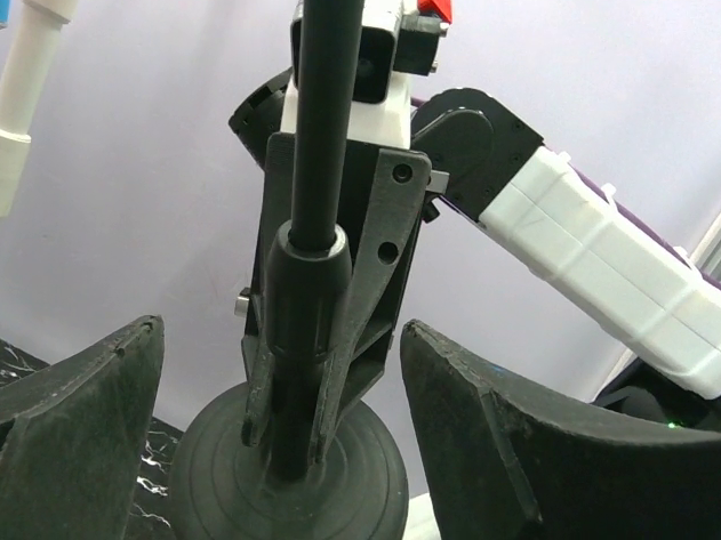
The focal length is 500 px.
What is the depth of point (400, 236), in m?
0.196
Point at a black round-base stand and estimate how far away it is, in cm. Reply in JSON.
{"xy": [231, 502], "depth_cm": 20.0}
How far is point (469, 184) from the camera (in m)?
0.275
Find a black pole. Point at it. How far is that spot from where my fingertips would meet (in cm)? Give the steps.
Where the fingertips would meet: pixel (280, 329), depth ≈ 14.9 cm
Black pole: pixel (335, 17), depth ≈ 8.8 cm
Ahead = object depth − fingertip depth = 8.8 − 14.9 = -6.1 cm
Right of the fingertips ≈ 1.1 cm
Down from the fingertips ≈ -6.3 cm
Distance = √(ahead² + right² + down²) = √((-6.1)² + 1.1² + (-6.3)²) = 8.8 cm
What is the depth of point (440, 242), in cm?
59.6
